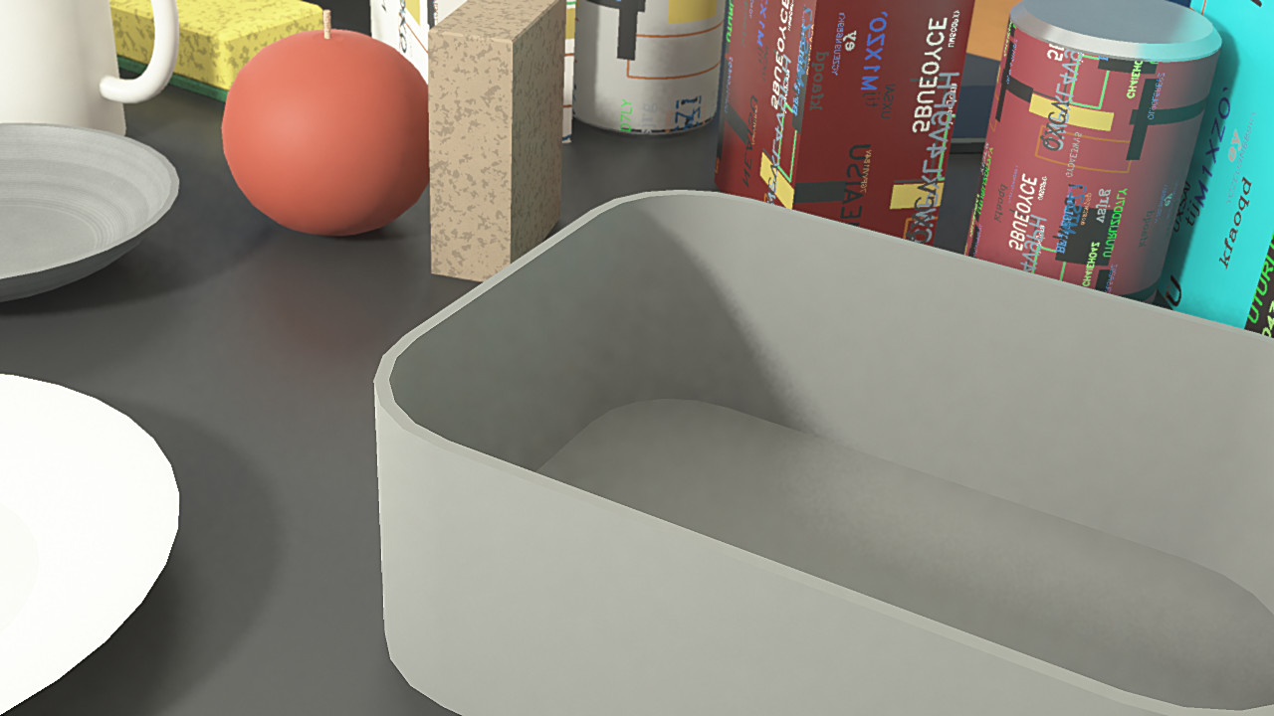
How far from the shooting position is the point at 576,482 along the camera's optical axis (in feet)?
1.433

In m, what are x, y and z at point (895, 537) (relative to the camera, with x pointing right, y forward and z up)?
(0.075, 0.422, -0.052)

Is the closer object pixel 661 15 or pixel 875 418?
pixel 875 418

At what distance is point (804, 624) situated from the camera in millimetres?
288

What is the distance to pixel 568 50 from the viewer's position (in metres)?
0.654

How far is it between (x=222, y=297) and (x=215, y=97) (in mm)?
205

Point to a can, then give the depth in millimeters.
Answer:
(1092, 140), 507 millimeters

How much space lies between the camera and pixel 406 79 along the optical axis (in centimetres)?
55.1

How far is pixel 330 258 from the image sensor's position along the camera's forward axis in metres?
0.563

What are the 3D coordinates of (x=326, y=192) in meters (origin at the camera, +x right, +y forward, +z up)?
(-0.115, 0.539, 0.062)

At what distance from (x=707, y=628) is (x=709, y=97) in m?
0.430

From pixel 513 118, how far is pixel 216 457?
0.161 metres

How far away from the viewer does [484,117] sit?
51.8 centimetres

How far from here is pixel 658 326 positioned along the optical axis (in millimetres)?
466

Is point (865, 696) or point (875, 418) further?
point (875, 418)

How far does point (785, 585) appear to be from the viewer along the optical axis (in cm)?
28.6

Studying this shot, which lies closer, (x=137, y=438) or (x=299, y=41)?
(x=137, y=438)

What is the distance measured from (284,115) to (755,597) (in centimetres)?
31.5
